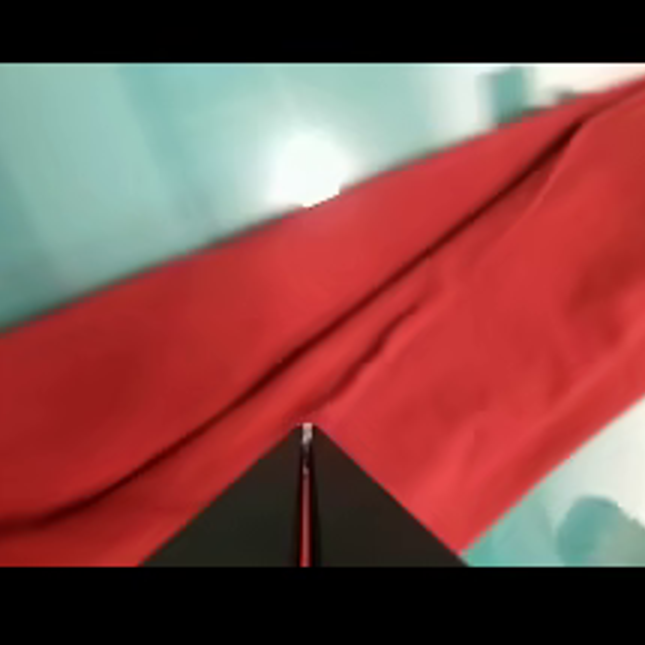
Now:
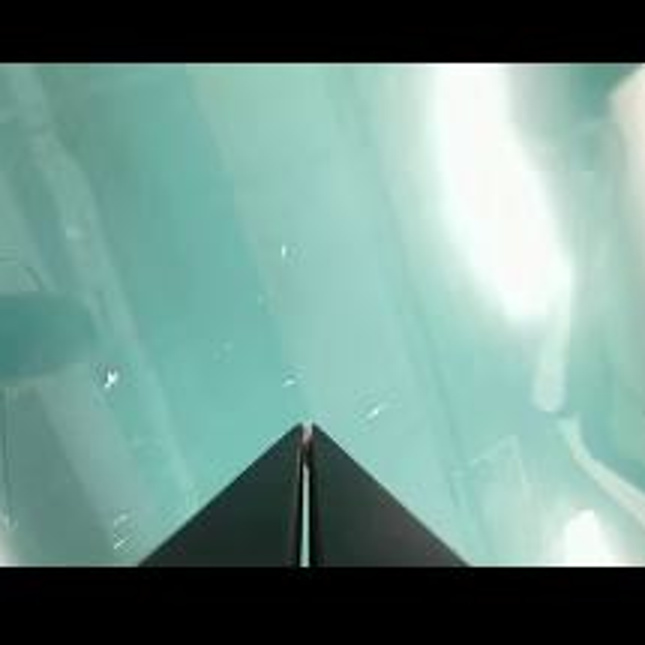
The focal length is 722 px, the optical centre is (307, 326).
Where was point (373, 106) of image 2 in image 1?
out of view
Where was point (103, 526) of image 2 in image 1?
out of view
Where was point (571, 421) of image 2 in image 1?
out of view
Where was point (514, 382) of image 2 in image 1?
out of view
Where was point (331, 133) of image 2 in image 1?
out of view
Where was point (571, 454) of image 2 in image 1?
out of view
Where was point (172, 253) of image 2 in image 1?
out of view
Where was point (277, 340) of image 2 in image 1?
out of view
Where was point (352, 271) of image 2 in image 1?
out of view
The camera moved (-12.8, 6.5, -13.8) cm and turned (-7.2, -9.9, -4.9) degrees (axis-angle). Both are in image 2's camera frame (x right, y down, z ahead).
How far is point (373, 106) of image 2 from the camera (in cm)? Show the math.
Same point in image 1: out of view, so can't triangulate
Depth ≈ 35.5 cm
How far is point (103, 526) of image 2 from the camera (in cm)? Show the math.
Same point in image 1: out of view, so can't triangulate
Depth ≈ 32.5 cm
